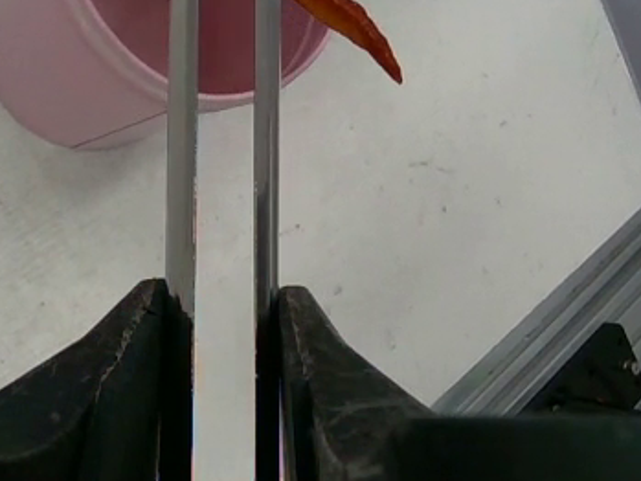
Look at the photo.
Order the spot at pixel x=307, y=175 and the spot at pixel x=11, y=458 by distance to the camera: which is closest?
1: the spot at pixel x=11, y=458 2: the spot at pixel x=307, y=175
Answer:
1: the spot at pixel x=11, y=458
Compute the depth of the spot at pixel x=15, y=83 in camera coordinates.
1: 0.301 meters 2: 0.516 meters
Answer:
1: 0.301 meters
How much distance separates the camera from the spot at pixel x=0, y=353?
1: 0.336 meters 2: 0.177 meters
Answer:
1: 0.336 meters
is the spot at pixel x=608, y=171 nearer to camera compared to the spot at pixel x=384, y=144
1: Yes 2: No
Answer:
2: No
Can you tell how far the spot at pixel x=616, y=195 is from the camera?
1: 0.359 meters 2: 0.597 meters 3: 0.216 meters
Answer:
2: 0.597 meters
